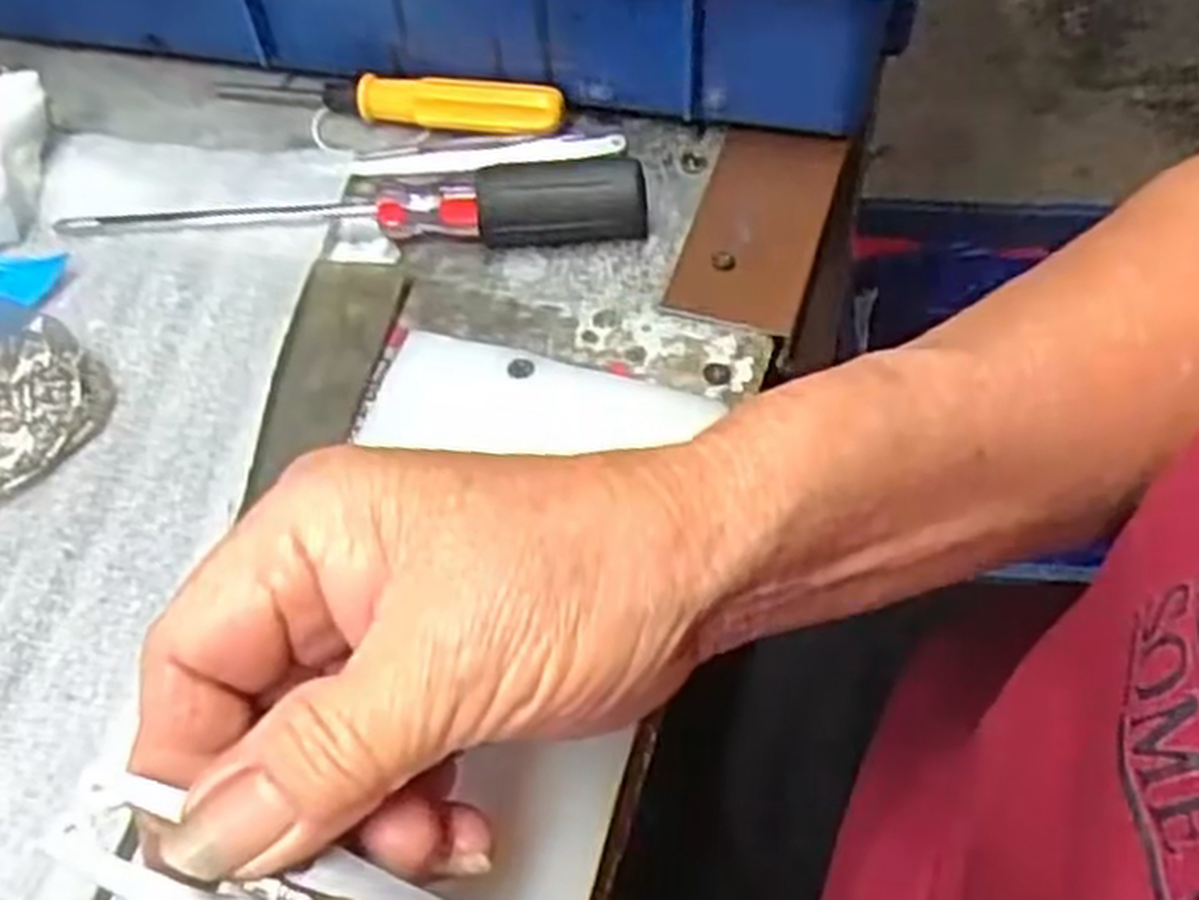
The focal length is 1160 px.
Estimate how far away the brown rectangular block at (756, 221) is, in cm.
35.0
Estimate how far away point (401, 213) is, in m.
0.334
